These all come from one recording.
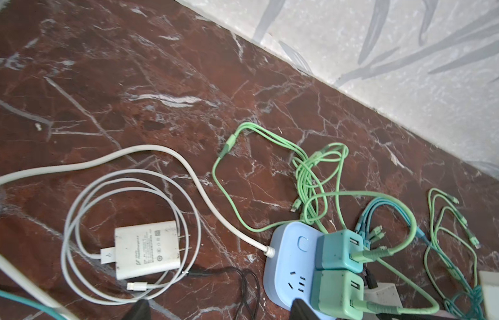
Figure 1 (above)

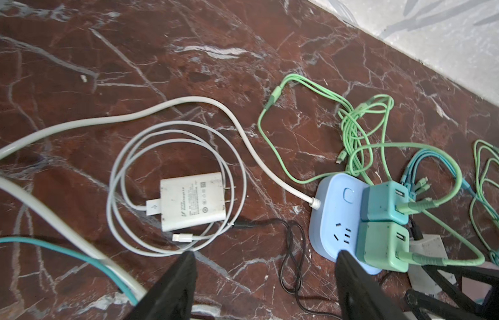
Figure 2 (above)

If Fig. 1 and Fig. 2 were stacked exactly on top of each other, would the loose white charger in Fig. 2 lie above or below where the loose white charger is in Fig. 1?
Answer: Above.
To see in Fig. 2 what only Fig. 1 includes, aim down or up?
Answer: Up.
